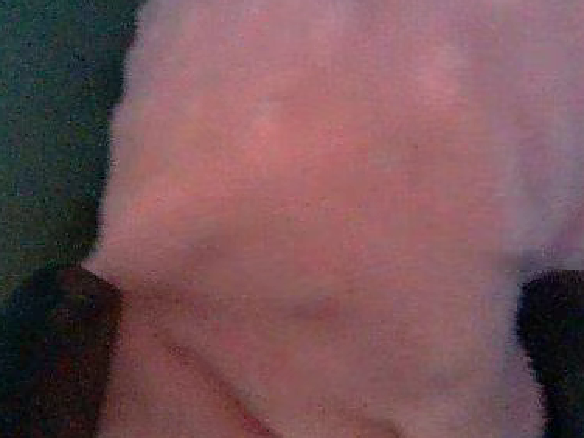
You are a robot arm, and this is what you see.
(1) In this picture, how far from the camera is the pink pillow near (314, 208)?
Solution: 8.2 centimeters
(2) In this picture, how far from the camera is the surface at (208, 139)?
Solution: 8.7 centimeters
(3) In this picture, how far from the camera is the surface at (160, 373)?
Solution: 9.2 centimeters
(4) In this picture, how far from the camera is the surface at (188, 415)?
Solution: 9.0 centimeters
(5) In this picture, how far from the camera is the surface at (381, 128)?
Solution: 7.9 centimeters
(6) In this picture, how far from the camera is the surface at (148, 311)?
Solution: 9.4 centimeters
